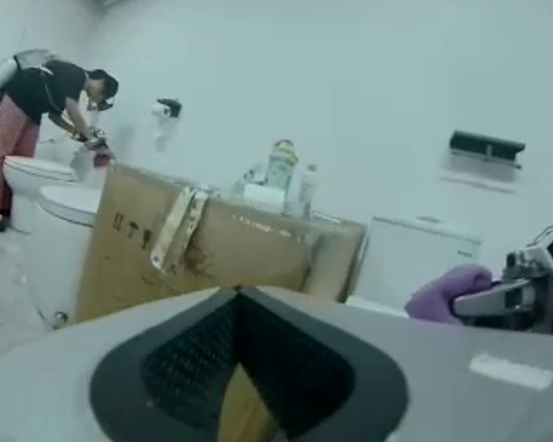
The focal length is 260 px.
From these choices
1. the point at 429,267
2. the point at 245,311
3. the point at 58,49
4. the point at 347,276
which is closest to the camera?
the point at 245,311

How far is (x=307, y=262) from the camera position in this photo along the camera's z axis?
37.6cm

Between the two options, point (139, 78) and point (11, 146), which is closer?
point (11, 146)

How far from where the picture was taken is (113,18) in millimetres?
2148

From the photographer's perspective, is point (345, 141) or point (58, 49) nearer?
point (345, 141)

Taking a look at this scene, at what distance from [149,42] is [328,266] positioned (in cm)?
242.8

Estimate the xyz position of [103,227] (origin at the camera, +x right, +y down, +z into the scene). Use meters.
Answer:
(-0.411, 0.034, 0.552)

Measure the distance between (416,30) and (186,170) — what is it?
1518mm

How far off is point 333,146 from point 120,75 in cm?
216.1

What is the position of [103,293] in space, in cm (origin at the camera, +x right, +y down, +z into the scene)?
(-39.6, 19.1, 54.3)

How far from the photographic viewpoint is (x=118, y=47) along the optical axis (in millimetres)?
2014

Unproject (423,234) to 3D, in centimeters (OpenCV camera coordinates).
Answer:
(47.6, 5.9, 83.0)

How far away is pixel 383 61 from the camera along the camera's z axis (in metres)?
1.087

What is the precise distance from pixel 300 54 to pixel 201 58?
757 millimetres

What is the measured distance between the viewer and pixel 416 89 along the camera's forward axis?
1038 millimetres

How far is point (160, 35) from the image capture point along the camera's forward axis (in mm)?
1742

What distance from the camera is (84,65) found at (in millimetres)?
2344

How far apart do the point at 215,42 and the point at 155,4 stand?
48.42 inches

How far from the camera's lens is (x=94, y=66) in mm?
2199

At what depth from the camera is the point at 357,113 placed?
1.148m

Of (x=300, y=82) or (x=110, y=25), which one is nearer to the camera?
(x=300, y=82)

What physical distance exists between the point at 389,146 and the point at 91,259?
1.176 metres

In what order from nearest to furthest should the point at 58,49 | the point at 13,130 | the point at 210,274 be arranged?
the point at 210,274
the point at 13,130
the point at 58,49
